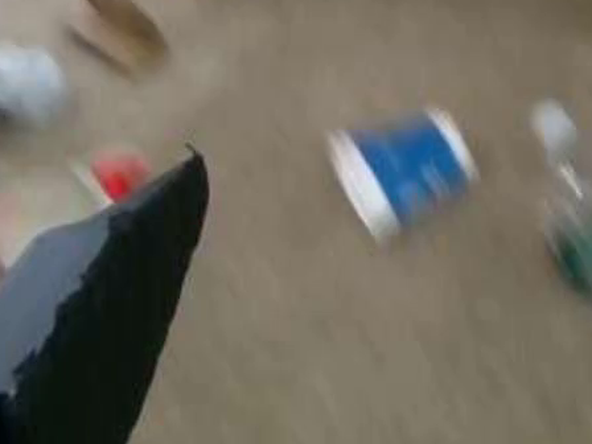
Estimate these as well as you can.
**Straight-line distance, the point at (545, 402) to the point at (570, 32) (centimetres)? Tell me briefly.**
Close to 42.2 cm.

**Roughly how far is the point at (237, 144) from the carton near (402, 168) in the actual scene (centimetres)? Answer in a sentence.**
I'd say 20.2 cm.

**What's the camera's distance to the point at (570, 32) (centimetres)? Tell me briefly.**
Somewhere near 71.2 cm.

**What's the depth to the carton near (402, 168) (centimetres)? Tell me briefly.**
Somewhere near 58.9 cm.

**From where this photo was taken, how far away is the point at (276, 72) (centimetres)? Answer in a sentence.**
The depth is 79.1 cm.

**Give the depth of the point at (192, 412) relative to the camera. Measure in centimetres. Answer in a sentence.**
The point at (192, 412) sits about 49.8 cm away.

